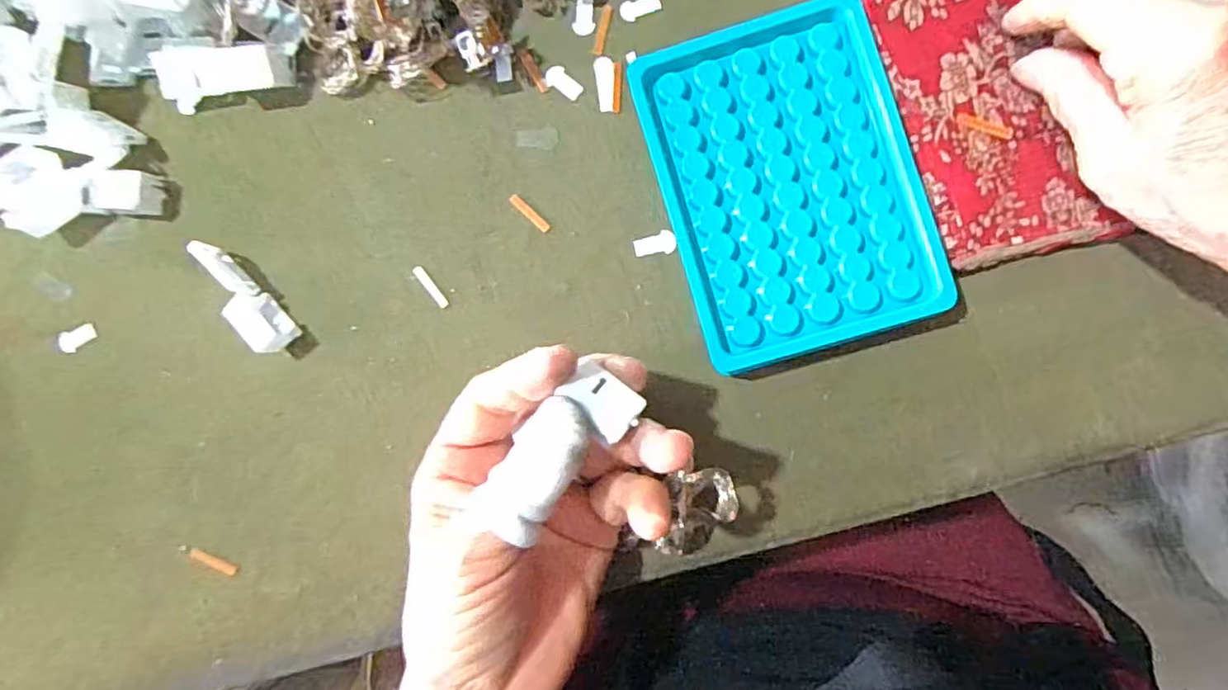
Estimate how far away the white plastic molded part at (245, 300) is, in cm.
27.3
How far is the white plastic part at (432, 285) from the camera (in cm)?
27.3
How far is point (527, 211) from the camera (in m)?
0.27
